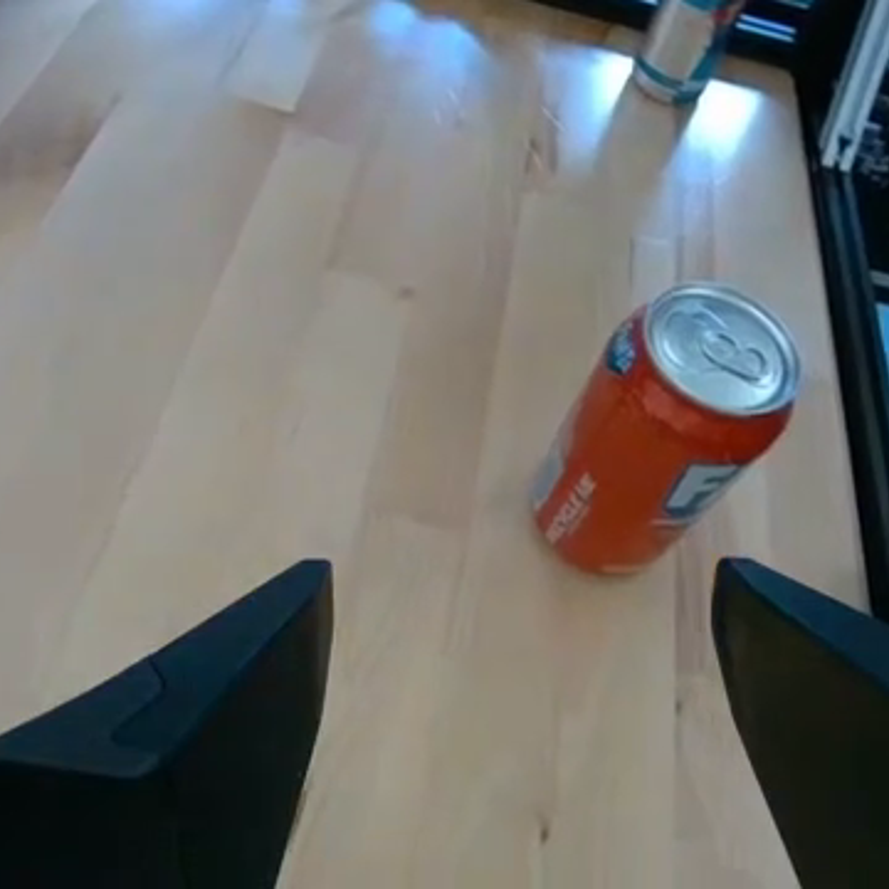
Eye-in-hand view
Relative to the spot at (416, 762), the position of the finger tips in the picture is higher.
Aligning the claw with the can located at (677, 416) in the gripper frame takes 2.5in to the right and 0.8in down.
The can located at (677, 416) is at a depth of 10.0in.
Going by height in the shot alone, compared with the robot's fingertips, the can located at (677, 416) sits higher.
